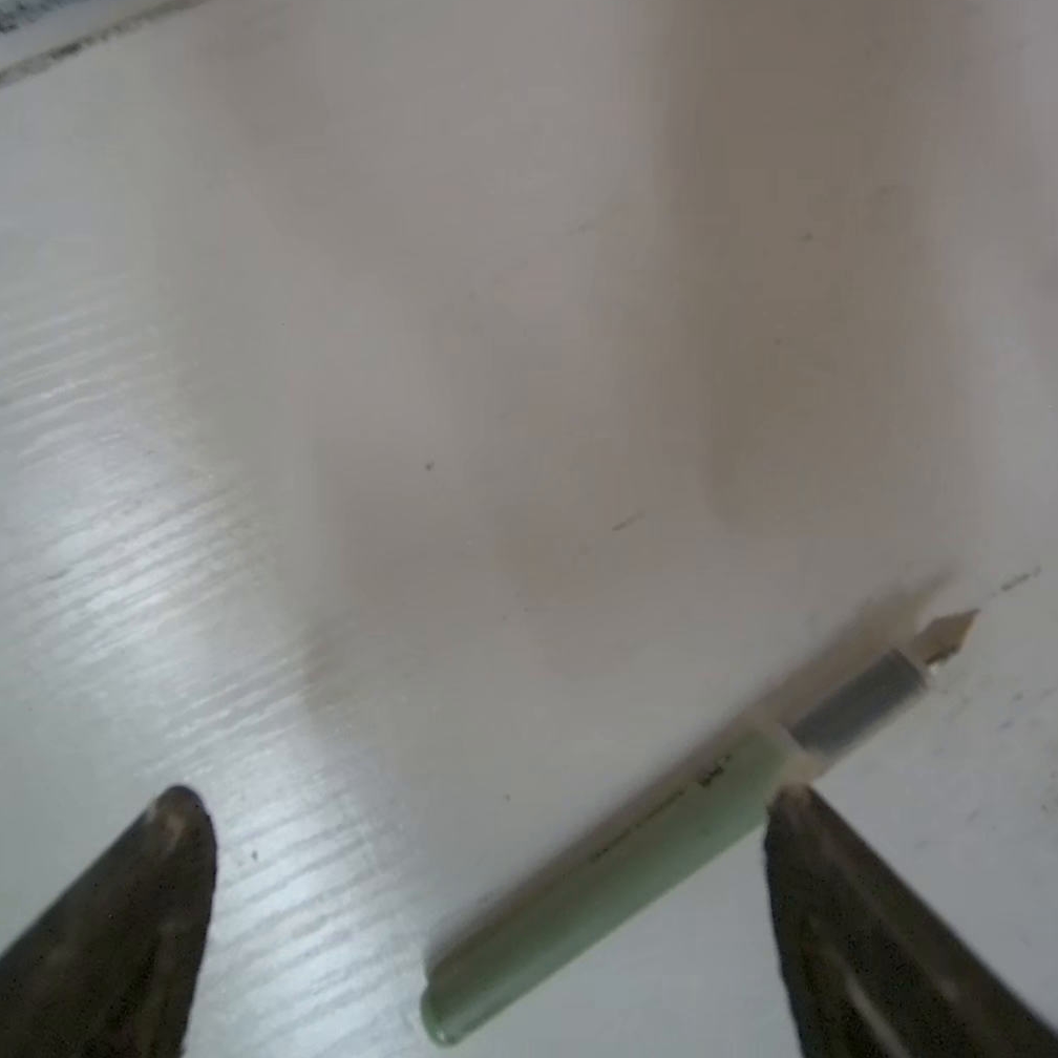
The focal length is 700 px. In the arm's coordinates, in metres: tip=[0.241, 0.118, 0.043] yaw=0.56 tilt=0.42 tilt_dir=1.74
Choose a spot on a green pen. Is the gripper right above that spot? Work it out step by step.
Green pen: pixel (707, 811)
Spot straight below the gripper: (459, 701)
Gap right in the image ≈ 0.046 m
Gap up in the image ≈ -0.022 m
Image right, in the arm's axes = (cos(yaw), sin(yaw)) = (cos(0.56), sin(0.56)) = (0.847, 0.531)
Image up, in the arm's axes = (-sin(yaw), cos(yaw)) = (-0.531, 0.847)
Move = gap right * image right + gap up * image up = 0.046 * (0.847, 0.531) + (-0.022) * (-0.531, 0.847) = (0.051, 0.006) m
Target = tip + move = (0.241, 0.118) + (0.051, 0.006) = (0.292, 0.124) m
Length of the move = sqrt(0.051^2 + 0.006^2) = 0.051 m
Lined up (within 0.02 m)? 0.051 >= 0.02, so no
